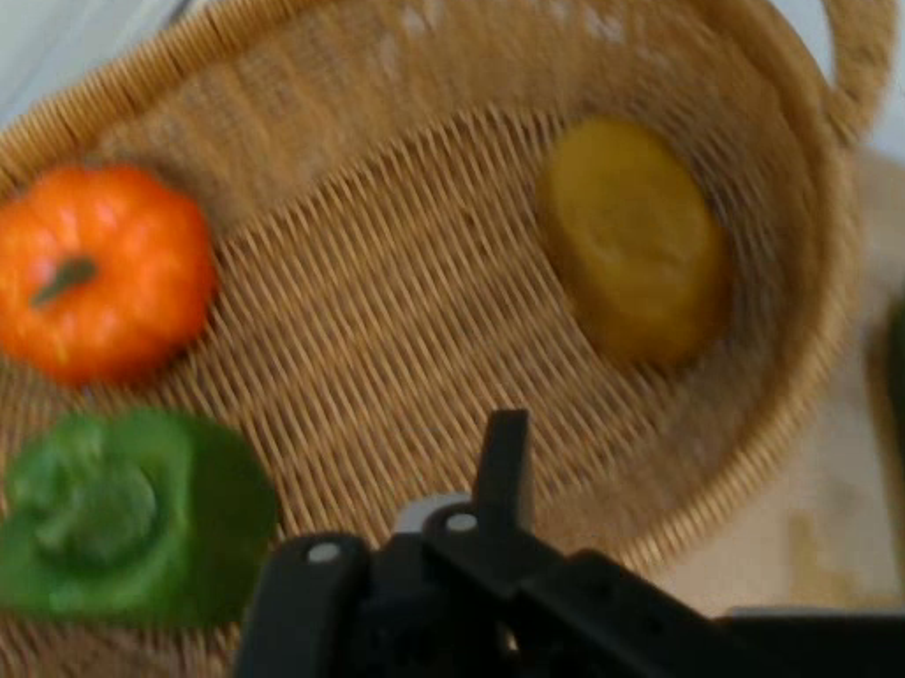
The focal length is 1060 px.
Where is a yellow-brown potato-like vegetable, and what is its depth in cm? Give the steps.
Pixel: (634, 243)
Endpoints: (563, 133), (700, 354)
Size in pixels = √((700 - 563)² + (354 - 133)²) = 260 px
Actual size ≈ 9.5 cm
Depth = focal length · actual size / size in pixels = 1060 · 9.5 / 260 = 38.7 cm
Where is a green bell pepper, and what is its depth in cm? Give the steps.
Pixel: (124, 516)
Endpoints: (131, 625), (147, 407)
Size in pixels = √((147 - 131)² + (625 - 407)²) = 219 px
Actual size ≈ 6.4 cm
Depth = focal length · actual size / size in pixels = 1060 · 6.4 / 219 = 31.0 cm
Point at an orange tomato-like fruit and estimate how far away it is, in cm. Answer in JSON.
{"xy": [97, 272], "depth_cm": 36.9}
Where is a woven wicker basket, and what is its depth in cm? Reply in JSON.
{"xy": [775, 97], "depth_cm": 35.3}
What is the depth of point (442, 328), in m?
0.397
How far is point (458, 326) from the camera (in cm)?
39.6
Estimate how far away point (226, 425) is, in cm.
39.9
